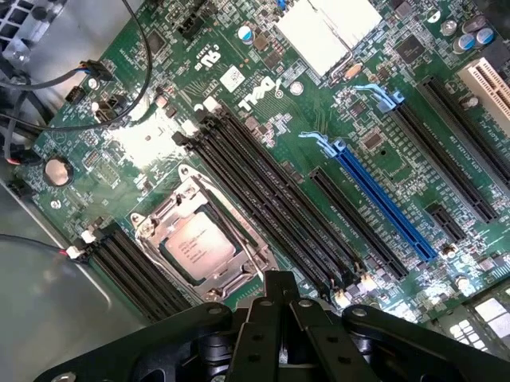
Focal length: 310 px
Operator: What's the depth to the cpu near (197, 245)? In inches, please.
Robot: About 8.8 inches.
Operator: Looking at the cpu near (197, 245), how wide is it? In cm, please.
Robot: 4.1 centimeters, roughly.
